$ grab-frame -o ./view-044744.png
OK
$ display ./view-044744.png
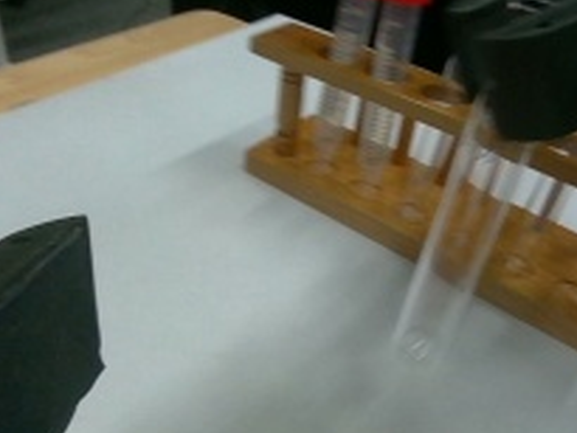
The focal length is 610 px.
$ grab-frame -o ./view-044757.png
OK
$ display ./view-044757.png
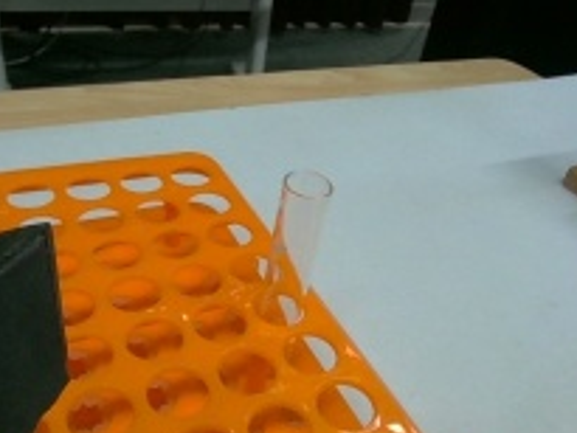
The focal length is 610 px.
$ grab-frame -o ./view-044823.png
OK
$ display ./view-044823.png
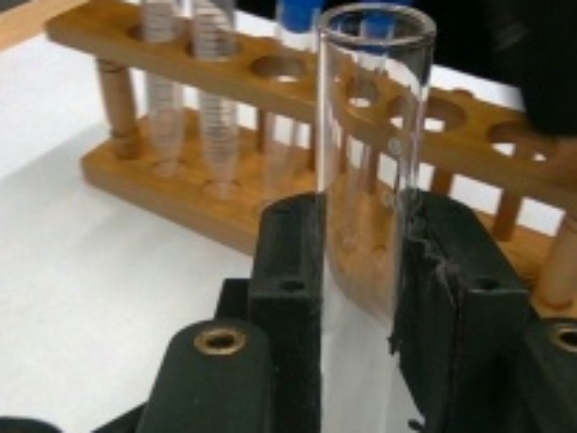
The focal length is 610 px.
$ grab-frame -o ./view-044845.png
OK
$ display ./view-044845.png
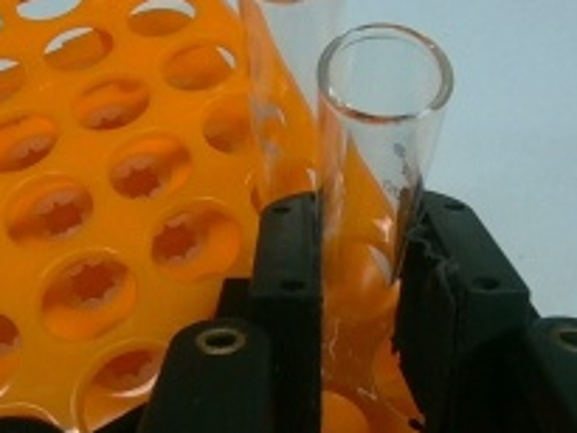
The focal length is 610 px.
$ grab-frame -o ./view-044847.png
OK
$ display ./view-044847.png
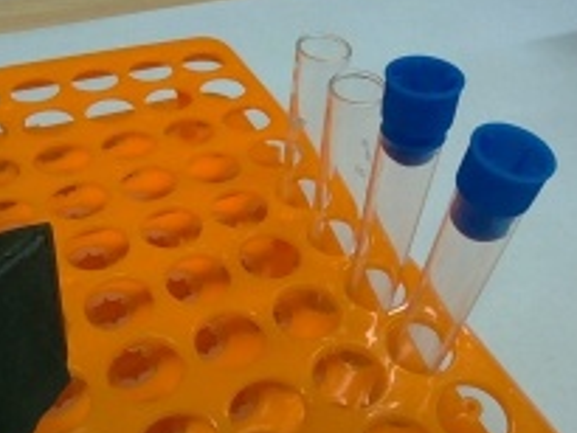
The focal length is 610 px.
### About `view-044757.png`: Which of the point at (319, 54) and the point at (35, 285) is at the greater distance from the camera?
The point at (319, 54)

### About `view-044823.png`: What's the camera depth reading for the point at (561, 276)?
204 mm

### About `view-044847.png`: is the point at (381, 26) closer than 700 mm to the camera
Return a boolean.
True

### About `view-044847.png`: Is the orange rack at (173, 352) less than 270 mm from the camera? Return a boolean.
True

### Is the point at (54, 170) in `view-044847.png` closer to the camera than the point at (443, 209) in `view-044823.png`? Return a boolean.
False

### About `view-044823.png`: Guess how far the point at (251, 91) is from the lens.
220 mm

